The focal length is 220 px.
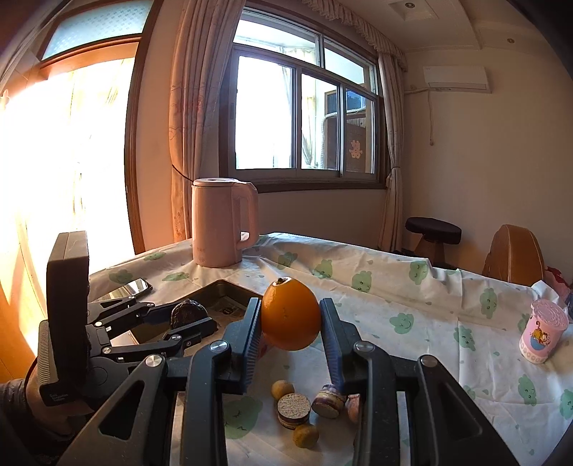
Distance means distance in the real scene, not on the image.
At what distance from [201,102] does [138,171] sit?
0.479 m

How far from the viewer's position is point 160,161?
3.085ft

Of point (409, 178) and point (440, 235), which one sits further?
point (409, 178)

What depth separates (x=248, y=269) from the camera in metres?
0.526

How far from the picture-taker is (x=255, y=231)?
1.737 ft

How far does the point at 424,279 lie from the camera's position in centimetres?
38.1

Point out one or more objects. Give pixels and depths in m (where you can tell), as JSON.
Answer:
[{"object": "tin", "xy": [222, 286], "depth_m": 0.388}, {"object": "pink cup", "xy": [542, 331]}]

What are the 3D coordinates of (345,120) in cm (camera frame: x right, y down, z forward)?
(51.2, -114.7, 171.0)

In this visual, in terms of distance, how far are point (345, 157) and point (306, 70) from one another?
0.880m

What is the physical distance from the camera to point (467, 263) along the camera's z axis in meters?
1.810

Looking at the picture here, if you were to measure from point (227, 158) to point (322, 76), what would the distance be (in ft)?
3.817

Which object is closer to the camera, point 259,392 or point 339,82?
point 259,392

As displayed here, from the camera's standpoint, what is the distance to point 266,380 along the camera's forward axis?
0.761 ft

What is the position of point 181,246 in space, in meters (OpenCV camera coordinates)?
(-0.322, -0.003, 0.604)

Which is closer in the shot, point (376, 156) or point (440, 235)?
point (440, 235)

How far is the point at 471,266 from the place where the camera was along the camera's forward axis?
1.773 m

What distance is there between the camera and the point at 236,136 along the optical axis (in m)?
1.243

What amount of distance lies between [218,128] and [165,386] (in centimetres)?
132.1
